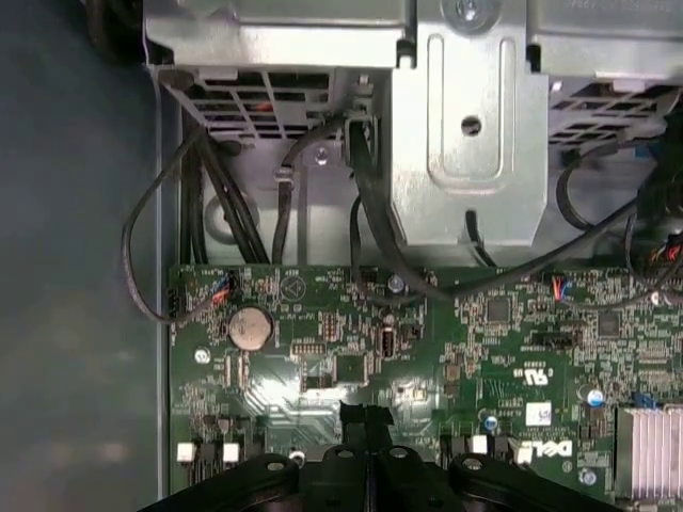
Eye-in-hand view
What's the camera depth reading for the spot at pixel x=501, y=422?
8.5 in
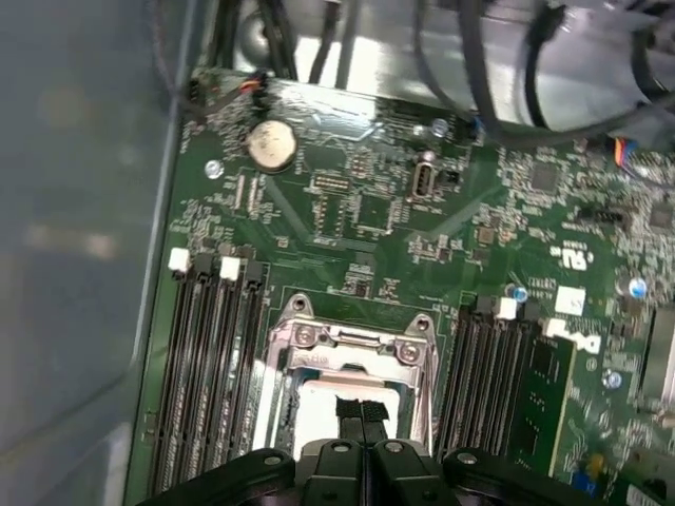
What's the camera depth reading for the spot at pixel x=175, y=294?
7.2 in
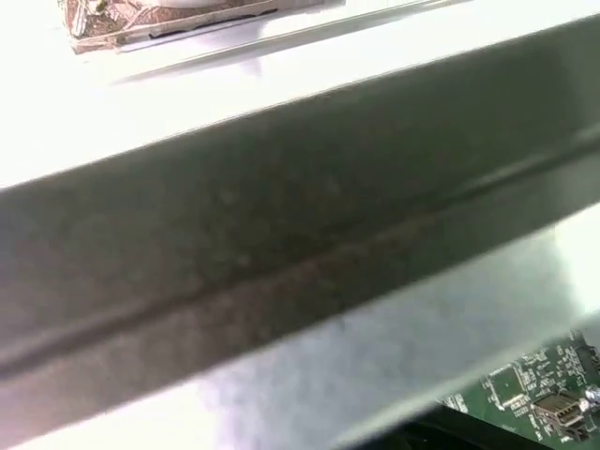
What's the camera depth reading for the spot at pixel x=65, y=70?
7.7 in
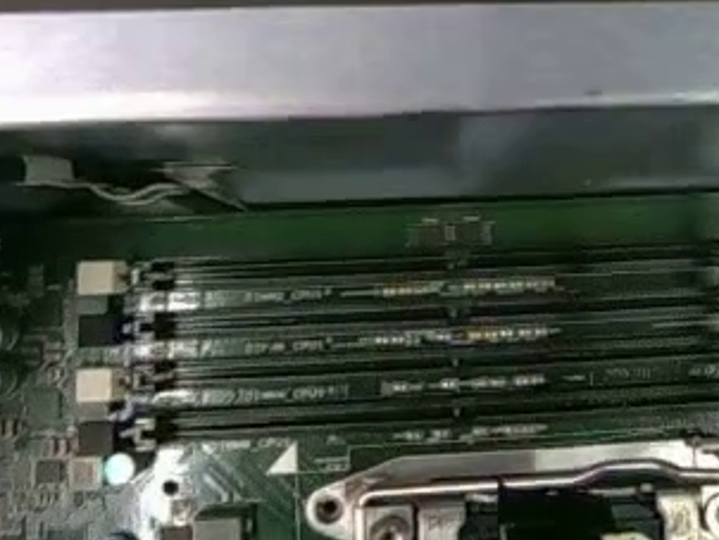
What's the camera depth reading for the spot at pixel x=486, y=305?
8.0 in
